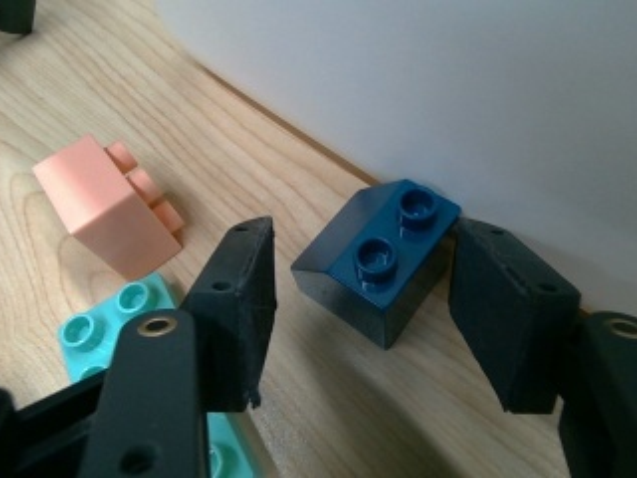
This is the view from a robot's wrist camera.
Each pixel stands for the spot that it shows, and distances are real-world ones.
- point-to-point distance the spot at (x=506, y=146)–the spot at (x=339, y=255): 4 centimeters
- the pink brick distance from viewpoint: 11 centimeters
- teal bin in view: no
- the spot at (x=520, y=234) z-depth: 8 centimeters
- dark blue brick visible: yes
